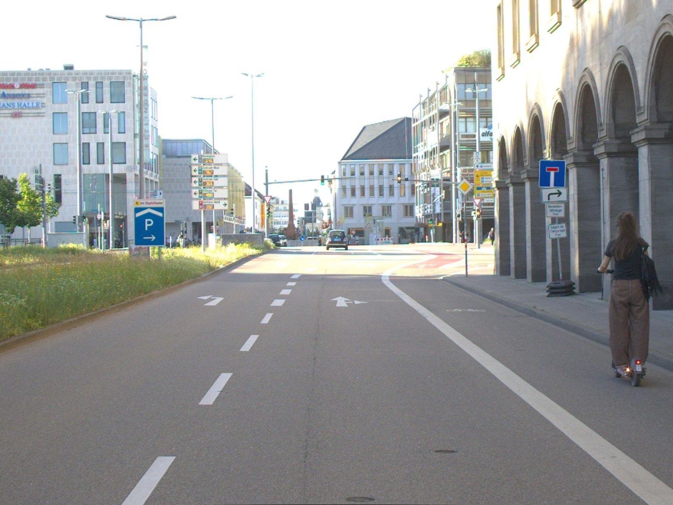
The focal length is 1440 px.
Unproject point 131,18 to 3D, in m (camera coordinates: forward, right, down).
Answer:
(47.30, -6.72, -7.63)

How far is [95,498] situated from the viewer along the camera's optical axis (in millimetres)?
8295

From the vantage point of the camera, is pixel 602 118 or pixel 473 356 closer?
pixel 473 356

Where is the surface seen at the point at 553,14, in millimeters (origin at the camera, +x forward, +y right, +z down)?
(36982, 5563, -6076)

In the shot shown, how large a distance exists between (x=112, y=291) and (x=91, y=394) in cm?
1317

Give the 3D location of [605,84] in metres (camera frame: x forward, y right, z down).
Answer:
(29.79, 5.54, -3.43)

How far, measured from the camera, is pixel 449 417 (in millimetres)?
12110

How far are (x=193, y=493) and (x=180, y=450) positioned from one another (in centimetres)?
171

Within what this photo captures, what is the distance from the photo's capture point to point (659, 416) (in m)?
12.3

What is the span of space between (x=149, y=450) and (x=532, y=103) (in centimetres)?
3229

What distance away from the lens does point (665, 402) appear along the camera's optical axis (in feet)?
43.8

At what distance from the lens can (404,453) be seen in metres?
10.1

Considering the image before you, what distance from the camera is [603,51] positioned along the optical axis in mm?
30042

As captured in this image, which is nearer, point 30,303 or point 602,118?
point 30,303

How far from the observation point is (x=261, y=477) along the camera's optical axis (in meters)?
9.10

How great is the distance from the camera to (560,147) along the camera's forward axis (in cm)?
3592

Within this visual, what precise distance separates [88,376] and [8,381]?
0.87 metres

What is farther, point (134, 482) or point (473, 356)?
point (473, 356)

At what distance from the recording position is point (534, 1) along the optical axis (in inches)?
1592

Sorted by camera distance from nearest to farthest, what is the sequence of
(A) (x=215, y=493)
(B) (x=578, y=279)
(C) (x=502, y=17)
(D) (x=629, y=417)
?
(A) (x=215, y=493) → (D) (x=629, y=417) → (B) (x=578, y=279) → (C) (x=502, y=17)

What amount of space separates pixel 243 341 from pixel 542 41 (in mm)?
20412

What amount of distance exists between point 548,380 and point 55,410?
556 centimetres

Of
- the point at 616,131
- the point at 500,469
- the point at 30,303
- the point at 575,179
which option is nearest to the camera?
the point at 500,469
